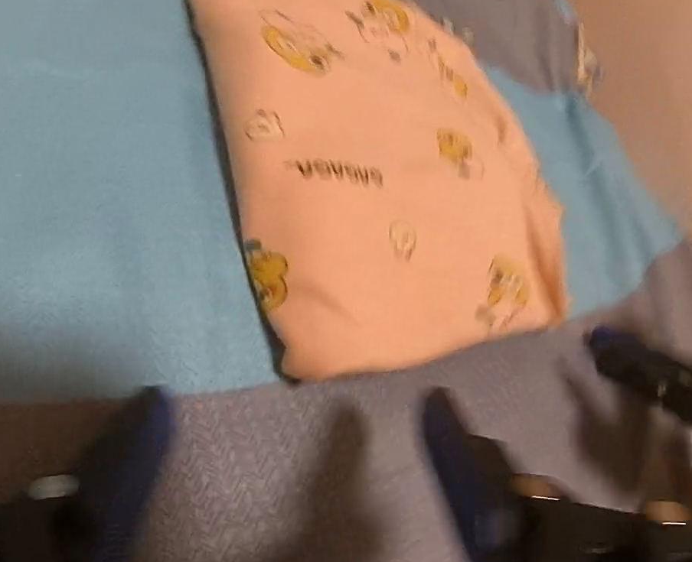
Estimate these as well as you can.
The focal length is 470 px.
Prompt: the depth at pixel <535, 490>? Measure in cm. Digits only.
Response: 7.8

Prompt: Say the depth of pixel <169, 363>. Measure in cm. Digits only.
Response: 11.6

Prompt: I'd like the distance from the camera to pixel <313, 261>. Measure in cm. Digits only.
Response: 15.3

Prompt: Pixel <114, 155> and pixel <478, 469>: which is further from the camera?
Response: pixel <114, 155>

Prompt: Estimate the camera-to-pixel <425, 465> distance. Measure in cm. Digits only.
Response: 14.7

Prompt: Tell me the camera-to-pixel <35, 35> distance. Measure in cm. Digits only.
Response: 13.4

